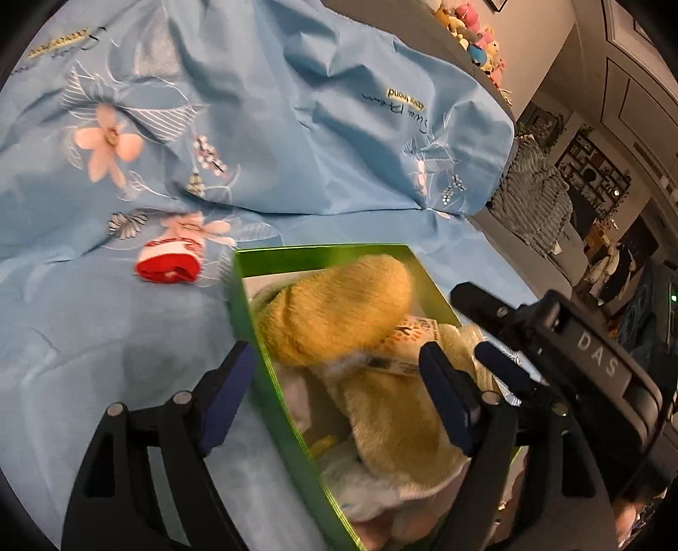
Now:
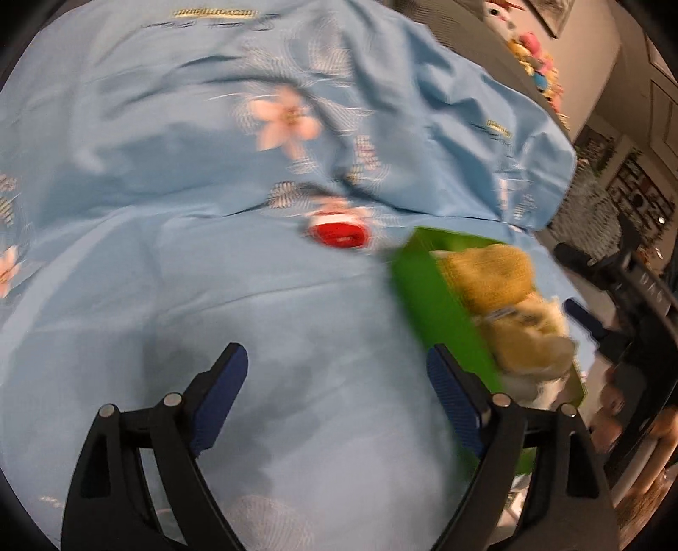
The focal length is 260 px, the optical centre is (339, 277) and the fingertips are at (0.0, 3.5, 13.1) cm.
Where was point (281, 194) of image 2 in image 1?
[122, 224]
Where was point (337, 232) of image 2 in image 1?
[161, 266]
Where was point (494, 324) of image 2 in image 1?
[344, 380]
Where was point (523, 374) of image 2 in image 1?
[383, 473]
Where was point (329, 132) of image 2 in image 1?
[154, 144]
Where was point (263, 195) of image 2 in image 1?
[104, 230]
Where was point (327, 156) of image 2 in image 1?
[158, 172]
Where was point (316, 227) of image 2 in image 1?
[138, 264]
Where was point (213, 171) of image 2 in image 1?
[58, 214]
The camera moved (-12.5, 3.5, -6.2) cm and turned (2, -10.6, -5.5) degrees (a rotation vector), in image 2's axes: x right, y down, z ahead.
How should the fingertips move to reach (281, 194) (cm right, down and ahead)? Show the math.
In image 1: (122, 224)
Lens distortion: too large to triangulate
Depth by eye ≈ 31.8 cm
Right of the camera ≈ -7.5 cm
Down from the camera ≈ -10.7 cm
Offset = (right, down, depth) - fingertips = (-7.5, -10.7, 31.8) - (0.0, 3.5, 13.1) = (-7.5, -14.2, 18.7) cm
Between the fingers? no
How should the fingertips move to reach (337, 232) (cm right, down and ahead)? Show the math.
In image 1: (161, 266)
Lens distortion: too large to triangulate
Depth by eye ≈ 29.3 cm
Right of the camera = (x - centre x) × depth / focal length = (337 - 339) × 29.3 / 260 = -0.2 cm
Down from the camera = (y - centre y) × depth / focal length = (232 - 277) × 29.3 / 260 = -5.1 cm
Offset = (right, down, depth) - fingertips = (-0.2, -5.1, 29.3) - (0.0, 3.5, 13.1) = (-0.2, -8.6, 16.2) cm
Between the fingers? no
